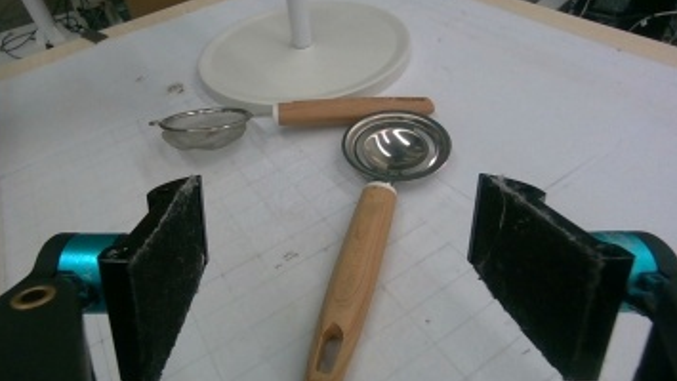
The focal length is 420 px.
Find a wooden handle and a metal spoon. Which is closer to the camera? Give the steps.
Wooden handle: at (349, 290), depth ≈ 20.1 cm
Metal spoon: at (395, 143), depth ≈ 28.2 cm
Depths: 20.1 < 28.2
Closer: wooden handle
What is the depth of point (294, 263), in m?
0.238
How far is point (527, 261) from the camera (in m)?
0.082
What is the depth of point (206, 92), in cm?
38.3
